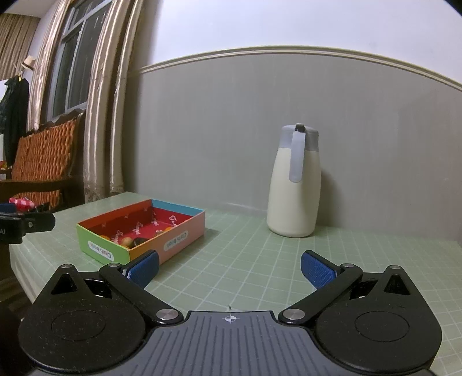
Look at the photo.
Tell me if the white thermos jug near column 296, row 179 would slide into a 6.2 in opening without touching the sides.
yes

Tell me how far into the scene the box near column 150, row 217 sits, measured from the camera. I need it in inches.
21.4 in

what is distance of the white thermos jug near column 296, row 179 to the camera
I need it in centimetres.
42.9 cm

